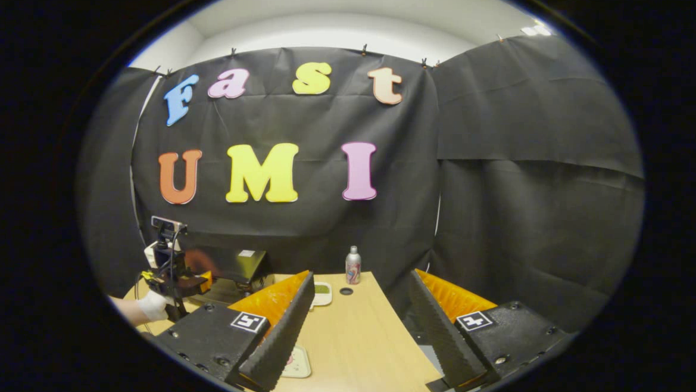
Q1. Quick one: depth of the point at (x=225, y=231), in mm? Use a full sentence.
A1. The distance between the lens and the point at (x=225, y=231) is 755 mm.

Q2. Not the pixel distance, the real one: how far is the wooden table at pixel (x=357, y=338) from the point at (x=477, y=186), in mm? Use a full sentence.
A2. The distance of the wooden table at pixel (x=357, y=338) from the point at (x=477, y=186) is about 792 mm.

Q3. How much distance separates the camera from the point at (x=391, y=88), in mm? Use a full sentence.
A3. The distance between the lens and the point at (x=391, y=88) is 892 mm.

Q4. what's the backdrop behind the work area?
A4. Black fabric hung up like a curtain, with colourful letters on it.

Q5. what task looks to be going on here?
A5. possibly a tabletop gripper demo

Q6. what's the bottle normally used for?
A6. holding a drink

